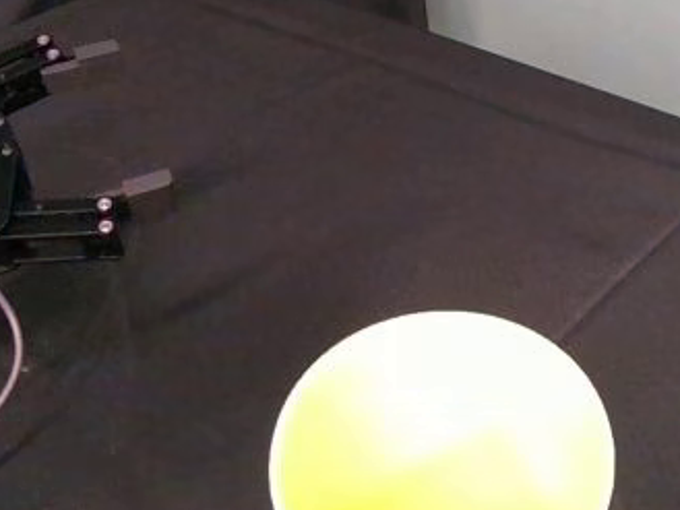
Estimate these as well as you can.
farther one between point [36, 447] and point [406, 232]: point [406, 232]
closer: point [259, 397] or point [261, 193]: point [259, 397]
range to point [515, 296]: 378 millimetres
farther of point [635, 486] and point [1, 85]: point [1, 85]
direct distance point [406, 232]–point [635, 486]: 180 millimetres
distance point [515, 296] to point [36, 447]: 223 millimetres
